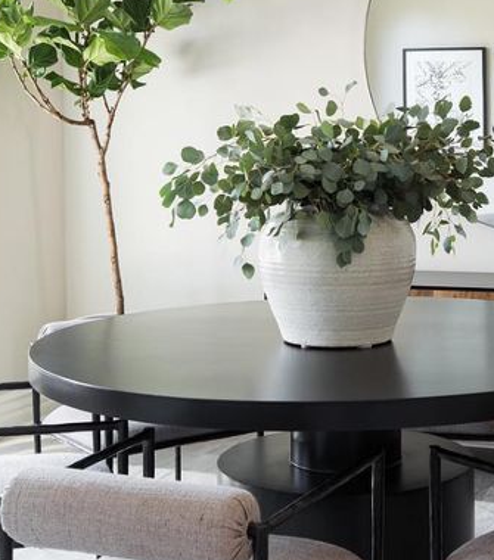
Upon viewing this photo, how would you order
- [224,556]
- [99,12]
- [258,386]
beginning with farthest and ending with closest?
1. [99,12]
2. [258,386]
3. [224,556]

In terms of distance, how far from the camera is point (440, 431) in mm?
3170

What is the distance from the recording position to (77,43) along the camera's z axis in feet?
14.8

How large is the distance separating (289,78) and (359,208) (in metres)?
2.56

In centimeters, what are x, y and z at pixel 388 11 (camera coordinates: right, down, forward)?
(56, -107, 453)

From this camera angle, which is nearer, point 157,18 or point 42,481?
point 42,481

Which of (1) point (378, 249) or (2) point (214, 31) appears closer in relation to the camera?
(1) point (378, 249)

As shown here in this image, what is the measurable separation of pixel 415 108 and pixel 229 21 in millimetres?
2582

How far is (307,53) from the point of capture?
186 inches

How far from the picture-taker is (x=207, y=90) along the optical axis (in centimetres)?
492

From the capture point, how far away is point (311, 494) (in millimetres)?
1941

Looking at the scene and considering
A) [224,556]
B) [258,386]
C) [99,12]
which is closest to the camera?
[224,556]

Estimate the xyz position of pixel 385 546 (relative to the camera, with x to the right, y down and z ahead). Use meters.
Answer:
(0.29, 0.54, 2.42)

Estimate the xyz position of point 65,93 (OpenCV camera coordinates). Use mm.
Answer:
(-804, -830, 5206)

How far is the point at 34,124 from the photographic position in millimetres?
5053

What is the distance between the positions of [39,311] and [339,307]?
117 inches

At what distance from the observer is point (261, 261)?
247 centimetres

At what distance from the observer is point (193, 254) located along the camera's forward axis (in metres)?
5.04

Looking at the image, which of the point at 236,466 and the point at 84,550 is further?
the point at 236,466

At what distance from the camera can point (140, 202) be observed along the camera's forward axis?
16.8 feet

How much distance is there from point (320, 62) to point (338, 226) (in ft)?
8.28

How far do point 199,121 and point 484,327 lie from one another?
2.51m

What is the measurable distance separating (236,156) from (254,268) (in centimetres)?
28
